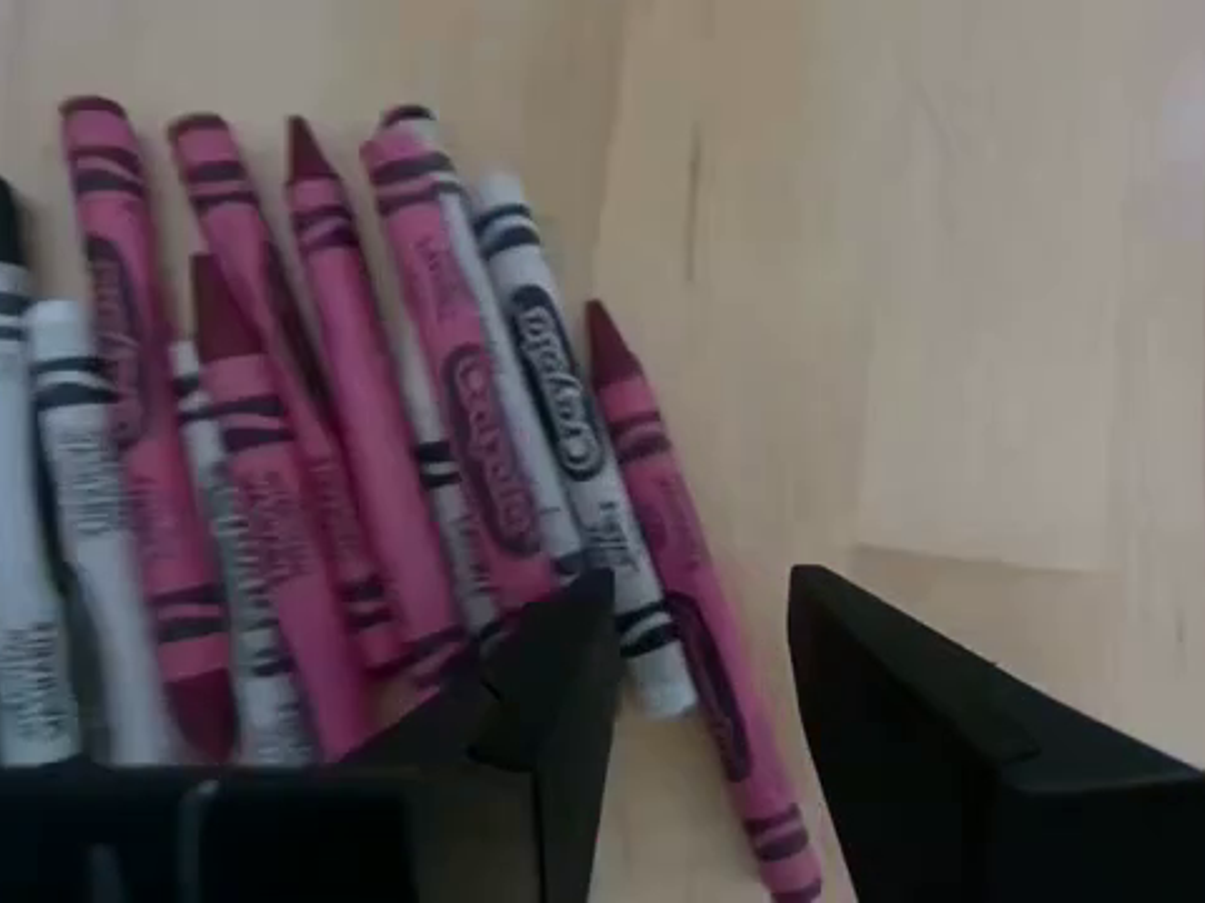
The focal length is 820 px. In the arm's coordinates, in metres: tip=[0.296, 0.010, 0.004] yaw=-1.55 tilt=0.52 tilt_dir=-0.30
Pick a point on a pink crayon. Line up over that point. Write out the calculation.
Pink crayon: pixel (214, 171)
Spot straight below the gripper: (699, 592)
Offset right in the picture ≈ -0.069 m
Offset up in the picture ≈ 0.057 m
Picture right, in the arm's axes = (cos(yaw), sin(yaw)) = (cos(-1.55), sin(-1.55)) = (0.021, -1.000)
Picture up, in the arm's axes = (-sin(yaw), cos(yaw)) = (1.000, 0.021)
Move = offset right · picture right + offset up · picture up = -0.069 · (0.021, -1.000) + 0.057 · (1.000, 0.021) = (0.056, 0.070) m
Goal = tip + move = (0.296, 0.010) + (0.056, 0.070) = (0.352, 0.080) m
Distance to move = √(0.056² + 0.070²) = 0.090 m
Lined up before moving (within 0.02 m)? 0.090 ≥ 0.02, so no
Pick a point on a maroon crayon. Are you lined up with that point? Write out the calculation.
Maroon crayon: pixel (402, 530)
Spot straight below the gripper: (699, 592)
Offset right in the picture ≈ -0.042 m
Offset up in the picture ≈ 0.008 m
Picture right, in the arm's axes = (cos(yaw), sin(yaw)) = (cos(-1.55), sin(-1.55)) = (0.021, -1.000)
Picture up, in the arm's axes = (-sin(yaw), cos(yaw)) = (1.000, 0.021)
Move = offset right · picture right + offset up · picture up = -0.042 · (0.021, -1.000) + 0.008 · (1.000, 0.021) = (0.007, 0.042) m
Goal = tip + move = (0.296, 0.010) + (0.007, 0.042) = (0.303, 0.052) m
Distance to move = √(0.007² + 0.042²) = 0.043 m
Lined up (within 0.02 m)? 0.043 ≥ 0.02, so no
